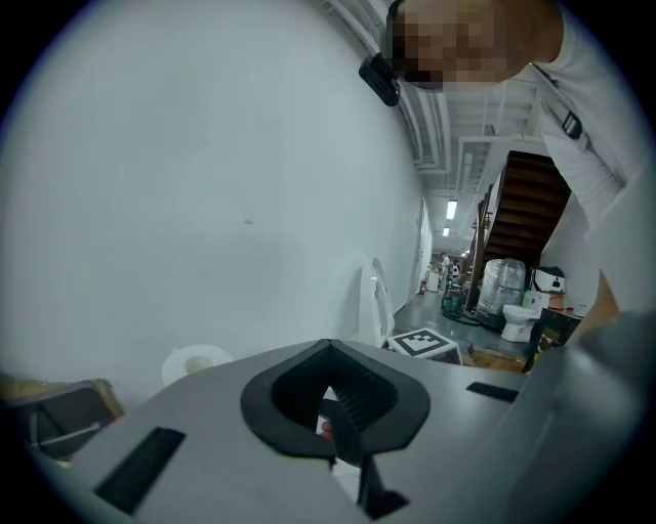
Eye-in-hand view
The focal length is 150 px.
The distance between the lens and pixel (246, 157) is 32.8 cm.
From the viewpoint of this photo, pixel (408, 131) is 136.4 cm away.
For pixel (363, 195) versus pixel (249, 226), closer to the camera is pixel (249, 226).
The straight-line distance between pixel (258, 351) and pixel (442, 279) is 529.1 cm.
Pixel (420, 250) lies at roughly 261.2 cm from the camera.
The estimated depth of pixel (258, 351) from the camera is 42.9 cm.
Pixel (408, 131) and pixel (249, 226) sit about 207.1 cm from each other.
